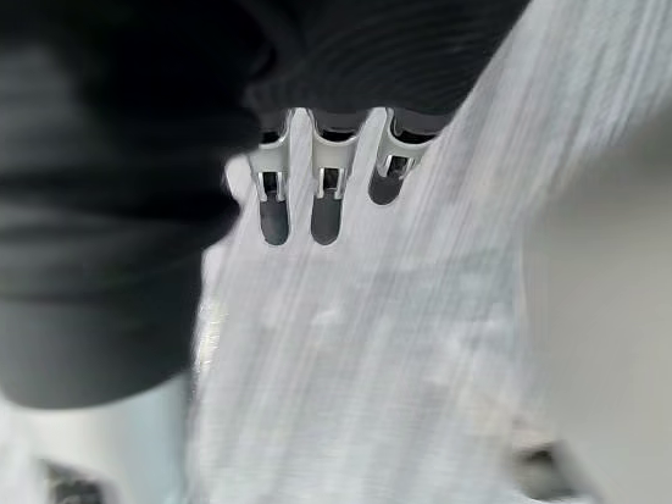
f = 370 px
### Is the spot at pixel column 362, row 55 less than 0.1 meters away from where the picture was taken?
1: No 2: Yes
2

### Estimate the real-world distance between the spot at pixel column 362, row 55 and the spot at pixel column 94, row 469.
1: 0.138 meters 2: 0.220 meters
1

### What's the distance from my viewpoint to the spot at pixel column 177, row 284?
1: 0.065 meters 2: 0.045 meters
1

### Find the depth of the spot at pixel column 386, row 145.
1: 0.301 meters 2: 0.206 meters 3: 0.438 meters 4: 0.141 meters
4

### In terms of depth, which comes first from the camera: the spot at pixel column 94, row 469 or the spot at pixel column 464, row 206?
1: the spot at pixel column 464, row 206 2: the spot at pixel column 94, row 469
2

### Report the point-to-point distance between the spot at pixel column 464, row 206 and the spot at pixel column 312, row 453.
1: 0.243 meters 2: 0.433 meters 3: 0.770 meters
2

